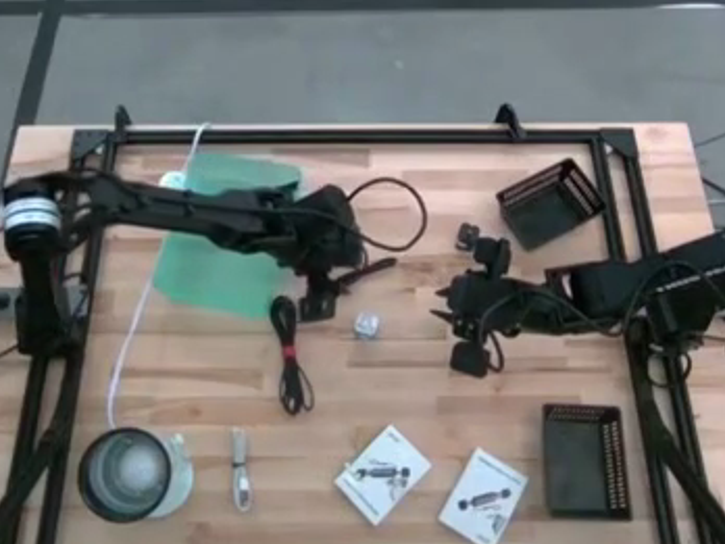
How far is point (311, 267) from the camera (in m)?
0.948
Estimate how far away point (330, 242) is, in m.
0.932
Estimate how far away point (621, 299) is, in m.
0.759
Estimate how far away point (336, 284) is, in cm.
97.1
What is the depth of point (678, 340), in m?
0.902
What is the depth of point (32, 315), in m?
0.882
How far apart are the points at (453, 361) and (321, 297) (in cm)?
20.1
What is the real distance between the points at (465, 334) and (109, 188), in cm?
49.9
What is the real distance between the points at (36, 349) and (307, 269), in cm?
40.1
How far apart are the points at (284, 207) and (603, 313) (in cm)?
40.9
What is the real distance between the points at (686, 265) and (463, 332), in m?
0.294
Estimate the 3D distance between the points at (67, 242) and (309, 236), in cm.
30.1
